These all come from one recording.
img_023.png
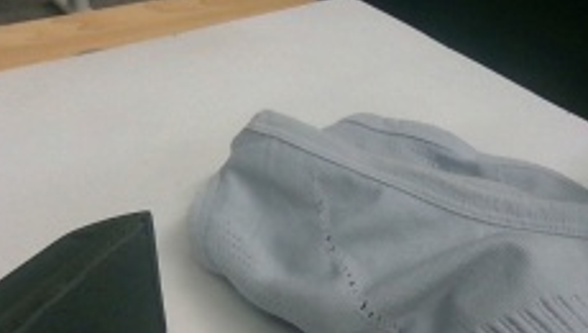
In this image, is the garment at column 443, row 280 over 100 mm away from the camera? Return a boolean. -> true
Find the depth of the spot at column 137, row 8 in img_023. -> 530 mm from the camera.
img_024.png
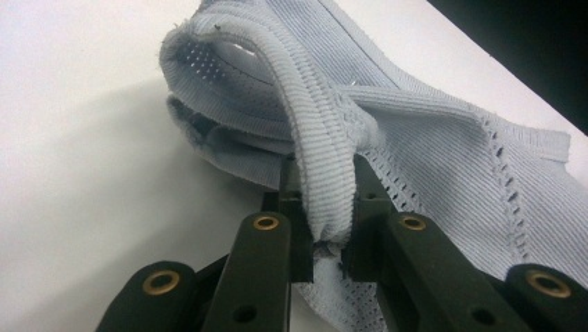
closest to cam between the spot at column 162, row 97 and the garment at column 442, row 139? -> The closer one is the garment at column 442, row 139.
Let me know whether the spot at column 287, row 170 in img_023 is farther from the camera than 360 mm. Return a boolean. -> false
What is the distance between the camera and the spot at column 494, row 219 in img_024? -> That's 117 mm.
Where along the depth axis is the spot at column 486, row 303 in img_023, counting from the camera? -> About 196 mm.
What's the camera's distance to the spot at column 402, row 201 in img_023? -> Depth: 229 mm.
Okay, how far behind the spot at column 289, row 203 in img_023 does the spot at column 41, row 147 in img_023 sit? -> Around 80 mm, I think.
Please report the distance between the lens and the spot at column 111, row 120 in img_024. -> 147 mm or so.
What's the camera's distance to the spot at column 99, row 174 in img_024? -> About 132 mm.
